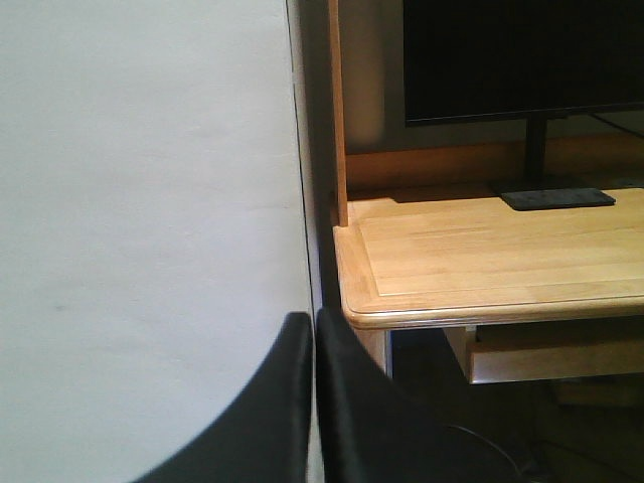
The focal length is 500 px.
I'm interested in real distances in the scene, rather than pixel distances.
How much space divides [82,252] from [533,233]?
0.74 metres

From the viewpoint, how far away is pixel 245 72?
76.8 cm

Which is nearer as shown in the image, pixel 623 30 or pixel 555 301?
pixel 555 301

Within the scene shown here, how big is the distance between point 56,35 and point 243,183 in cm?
34.8

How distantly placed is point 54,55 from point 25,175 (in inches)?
7.99

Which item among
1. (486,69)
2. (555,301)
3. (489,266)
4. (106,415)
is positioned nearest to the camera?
(555,301)

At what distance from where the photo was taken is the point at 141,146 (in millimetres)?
806

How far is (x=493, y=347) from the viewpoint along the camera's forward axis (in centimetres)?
60.7

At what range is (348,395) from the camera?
0.265 ft

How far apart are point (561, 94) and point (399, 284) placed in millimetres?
476

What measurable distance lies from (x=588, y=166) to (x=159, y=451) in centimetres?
105.5

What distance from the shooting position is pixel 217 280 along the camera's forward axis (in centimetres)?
88.9

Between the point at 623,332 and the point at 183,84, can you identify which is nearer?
the point at 623,332

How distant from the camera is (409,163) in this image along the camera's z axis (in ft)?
3.42

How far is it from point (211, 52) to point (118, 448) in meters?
0.80

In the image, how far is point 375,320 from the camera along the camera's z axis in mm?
579

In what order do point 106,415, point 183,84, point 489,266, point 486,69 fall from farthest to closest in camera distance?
point 106,415 > point 486,69 > point 183,84 > point 489,266

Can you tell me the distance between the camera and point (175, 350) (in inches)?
36.96

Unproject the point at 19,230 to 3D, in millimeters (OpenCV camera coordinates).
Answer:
(-497, 18, 855)

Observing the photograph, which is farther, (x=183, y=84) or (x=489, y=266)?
(x=183, y=84)

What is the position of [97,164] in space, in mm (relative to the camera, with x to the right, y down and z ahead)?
(-349, -91, 816)

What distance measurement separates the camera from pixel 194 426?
1.00 m

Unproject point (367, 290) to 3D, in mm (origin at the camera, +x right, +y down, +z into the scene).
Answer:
(70, 89, 635)
